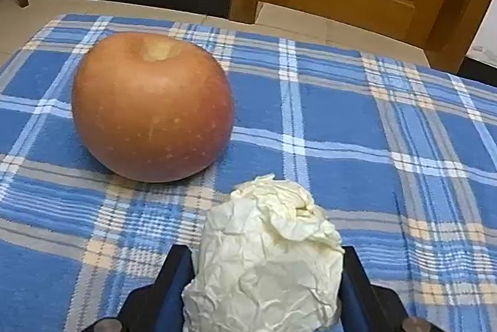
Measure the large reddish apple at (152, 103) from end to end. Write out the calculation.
Physical size ≈ 6.7 cm
Edges: (152, 32), (152, 183)
Apparent size = 183 - 32 = 151 px
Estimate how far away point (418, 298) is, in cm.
15.6
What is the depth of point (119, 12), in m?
1.398
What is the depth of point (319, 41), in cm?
146.1
